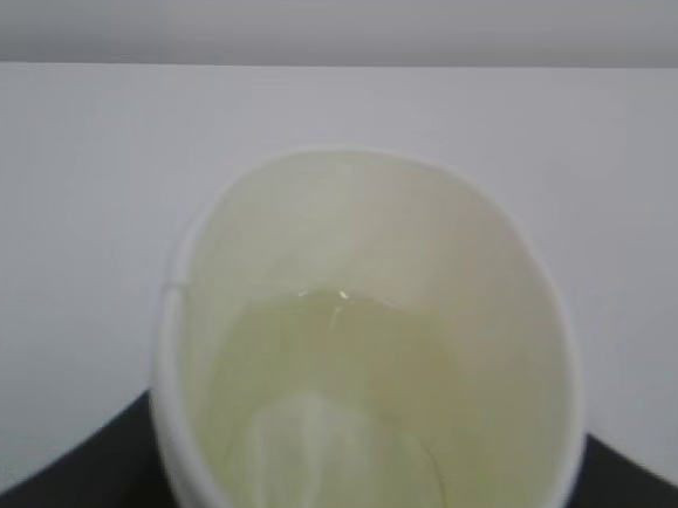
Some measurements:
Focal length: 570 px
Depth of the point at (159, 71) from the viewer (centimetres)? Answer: 33.5 cm from the camera.
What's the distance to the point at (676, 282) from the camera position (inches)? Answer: I'd say 9.0 in.
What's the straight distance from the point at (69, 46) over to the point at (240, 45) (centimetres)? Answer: Close to 10.3 cm.
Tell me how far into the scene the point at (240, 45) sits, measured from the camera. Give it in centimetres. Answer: About 36.1 cm.
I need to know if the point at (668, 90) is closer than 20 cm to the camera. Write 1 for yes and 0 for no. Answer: 0
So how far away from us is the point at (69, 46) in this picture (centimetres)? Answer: Maybe 34.7 cm.
